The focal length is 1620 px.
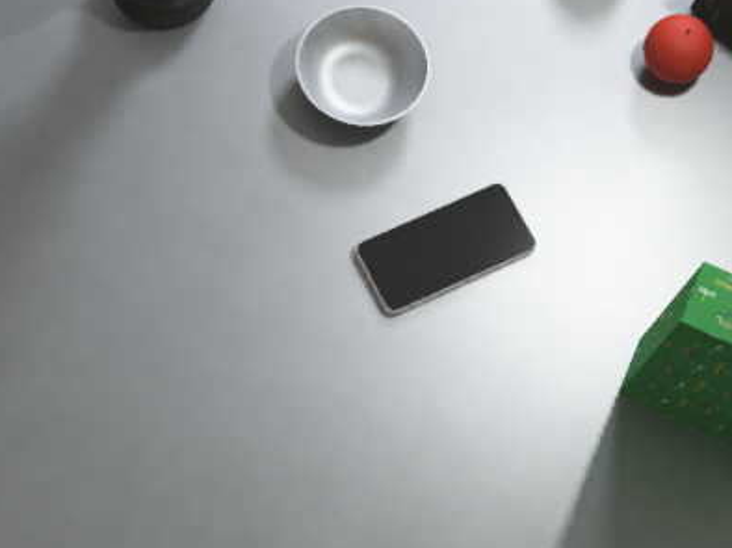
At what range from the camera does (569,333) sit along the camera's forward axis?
1443 millimetres

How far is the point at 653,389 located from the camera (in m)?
1.386

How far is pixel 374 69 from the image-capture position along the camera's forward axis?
1511 mm

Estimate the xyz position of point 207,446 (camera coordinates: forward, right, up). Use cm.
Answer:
(137.5, -13.5, -14.7)

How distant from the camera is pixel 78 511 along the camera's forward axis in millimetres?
1344

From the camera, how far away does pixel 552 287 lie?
4.781 ft

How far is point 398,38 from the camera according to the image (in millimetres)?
1509

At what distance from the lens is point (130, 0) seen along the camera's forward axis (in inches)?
58.19

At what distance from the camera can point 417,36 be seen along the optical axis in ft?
4.901

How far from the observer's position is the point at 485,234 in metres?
1.459

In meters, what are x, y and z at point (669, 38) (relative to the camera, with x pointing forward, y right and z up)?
(1.494, 0.277, 0.216)
